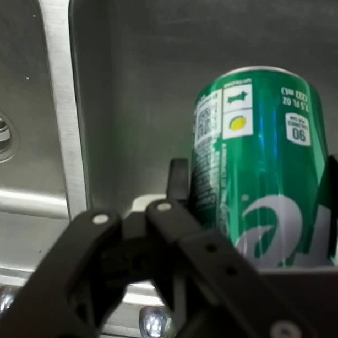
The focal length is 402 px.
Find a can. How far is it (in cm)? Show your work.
Pixel: (262, 162)
Opposite edges: (192, 173), (326, 163)
Size in pixels = √((326 - 192)² + (173 - 163)²) = 134 px
True size ≈ 5.0 cm
Distance = focal length · true size / size in pixels = 402 · 5.0 / 134 = 15.0 cm
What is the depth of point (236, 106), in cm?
15.3
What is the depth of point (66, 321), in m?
0.081
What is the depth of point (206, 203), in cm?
14.3
